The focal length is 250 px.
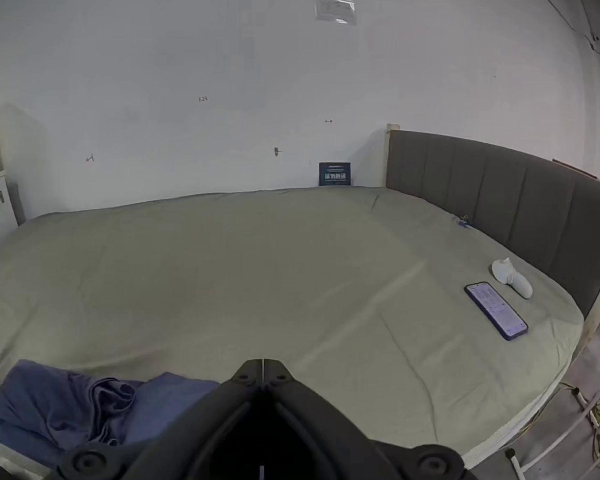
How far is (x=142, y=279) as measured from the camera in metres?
0.455

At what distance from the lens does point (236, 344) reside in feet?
1.095

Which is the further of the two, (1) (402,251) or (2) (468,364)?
(1) (402,251)

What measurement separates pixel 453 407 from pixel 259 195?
1018 mm

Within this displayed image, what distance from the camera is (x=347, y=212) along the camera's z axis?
868 millimetres

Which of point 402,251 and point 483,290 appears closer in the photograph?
point 483,290

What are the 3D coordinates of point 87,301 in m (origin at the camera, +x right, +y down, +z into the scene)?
(-0.421, 0.121, 0.366)

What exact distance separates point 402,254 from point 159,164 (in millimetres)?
1118

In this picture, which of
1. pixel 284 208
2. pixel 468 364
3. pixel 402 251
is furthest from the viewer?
pixel 284 208

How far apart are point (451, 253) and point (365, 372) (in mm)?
446

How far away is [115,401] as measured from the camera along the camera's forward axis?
201 mm

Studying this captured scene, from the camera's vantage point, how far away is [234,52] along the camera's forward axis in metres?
0.940

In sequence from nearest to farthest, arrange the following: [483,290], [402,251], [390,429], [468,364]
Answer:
[390,429] < [468,364] < [483,290] < [402,251]

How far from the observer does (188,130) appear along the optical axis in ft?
3.392

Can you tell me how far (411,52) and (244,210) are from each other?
1.314 m

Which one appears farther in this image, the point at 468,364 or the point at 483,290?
the point at 483,290

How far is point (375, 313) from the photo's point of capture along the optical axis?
1.343ft

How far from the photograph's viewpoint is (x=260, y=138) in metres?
1.141

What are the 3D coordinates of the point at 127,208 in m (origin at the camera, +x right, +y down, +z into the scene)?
(-0.780, -0.155, 0.954)

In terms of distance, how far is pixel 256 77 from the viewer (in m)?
1.015

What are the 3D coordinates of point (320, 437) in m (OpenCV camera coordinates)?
(0.008, 0.054, 0.055)

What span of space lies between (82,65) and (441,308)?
171.1cm

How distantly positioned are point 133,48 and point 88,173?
2.256ft
